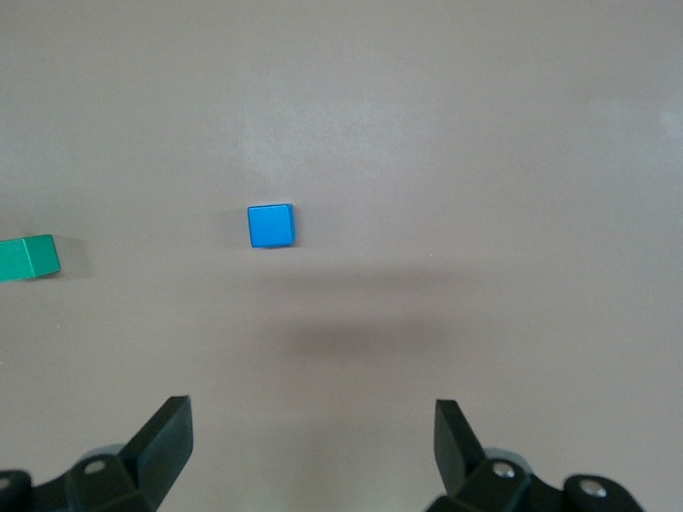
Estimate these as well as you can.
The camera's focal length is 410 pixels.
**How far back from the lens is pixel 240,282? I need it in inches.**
The distance between the lens and pixel 240,282 is 21.9 inches.

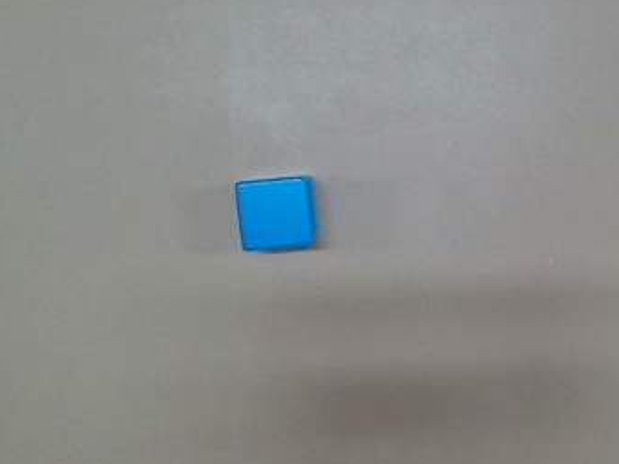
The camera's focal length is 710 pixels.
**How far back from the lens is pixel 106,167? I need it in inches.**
The distance between the lens and pixel 106,167 is 22.5 inches.

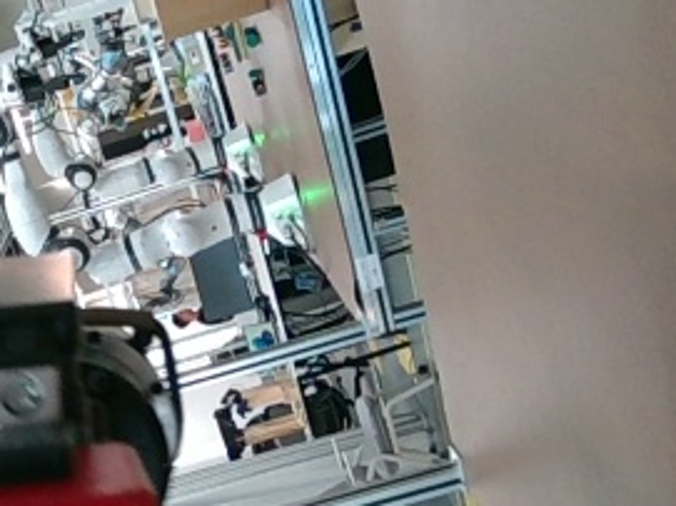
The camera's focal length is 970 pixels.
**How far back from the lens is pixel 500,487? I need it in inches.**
The distance between the lens and pixel 500,487 is 54.6 inches.

